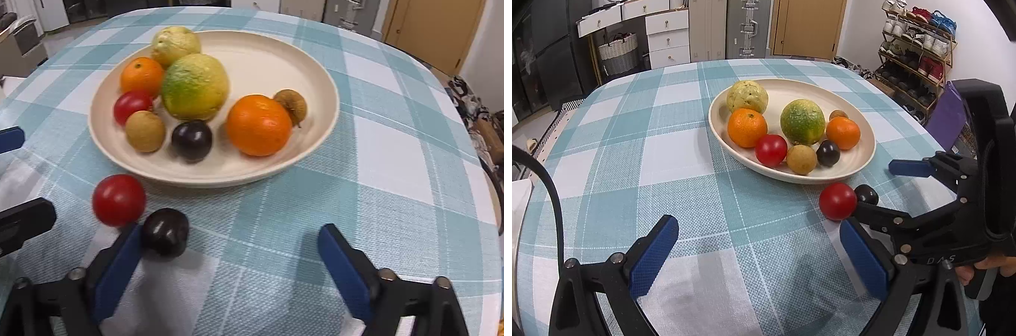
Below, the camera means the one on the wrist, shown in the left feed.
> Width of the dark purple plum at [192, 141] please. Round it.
3 cm
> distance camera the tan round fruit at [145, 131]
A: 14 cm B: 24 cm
A
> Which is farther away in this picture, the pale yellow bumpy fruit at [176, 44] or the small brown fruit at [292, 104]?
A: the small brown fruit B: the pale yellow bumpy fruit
B
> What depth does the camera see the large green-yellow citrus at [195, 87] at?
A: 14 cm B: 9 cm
A
